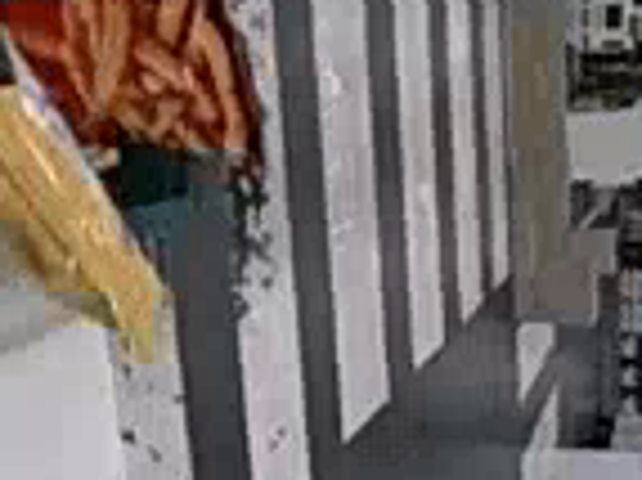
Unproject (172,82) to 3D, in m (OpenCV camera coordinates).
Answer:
(-0.063, -0.067, 0.429)

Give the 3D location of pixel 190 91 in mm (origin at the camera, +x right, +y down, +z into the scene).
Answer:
(-56, -63, 431)

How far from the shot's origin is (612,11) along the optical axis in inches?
344.09

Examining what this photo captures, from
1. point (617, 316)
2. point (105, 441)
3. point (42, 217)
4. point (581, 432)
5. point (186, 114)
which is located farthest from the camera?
point (617, 316)

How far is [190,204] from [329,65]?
2891 millimetres

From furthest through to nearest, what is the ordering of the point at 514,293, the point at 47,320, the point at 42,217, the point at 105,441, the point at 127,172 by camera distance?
the point at 514,293 → the point at 105,441 → the point at 47,320 → the point at 127,172 → the point at 42,217

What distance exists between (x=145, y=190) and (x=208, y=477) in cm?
204.0

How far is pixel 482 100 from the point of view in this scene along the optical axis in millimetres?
5720

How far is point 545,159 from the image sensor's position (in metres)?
7.192

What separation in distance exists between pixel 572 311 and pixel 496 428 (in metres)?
1.155

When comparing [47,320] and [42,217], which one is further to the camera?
[47,320]

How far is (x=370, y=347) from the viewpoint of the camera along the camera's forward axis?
143.92 inches

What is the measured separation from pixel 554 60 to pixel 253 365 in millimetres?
5509

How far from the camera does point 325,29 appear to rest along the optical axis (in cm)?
328.5

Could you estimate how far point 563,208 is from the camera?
7849 mm

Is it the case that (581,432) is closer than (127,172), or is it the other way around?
(127,172)

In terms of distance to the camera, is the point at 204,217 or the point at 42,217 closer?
the point at 42,217

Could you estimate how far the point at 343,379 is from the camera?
336.2 cm

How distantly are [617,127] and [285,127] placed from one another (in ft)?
20.611

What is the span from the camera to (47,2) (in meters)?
0.419

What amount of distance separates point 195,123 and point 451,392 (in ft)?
15.091

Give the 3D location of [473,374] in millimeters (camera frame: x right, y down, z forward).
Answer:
(852, 757, 5374)

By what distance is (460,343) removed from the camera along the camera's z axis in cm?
506.4
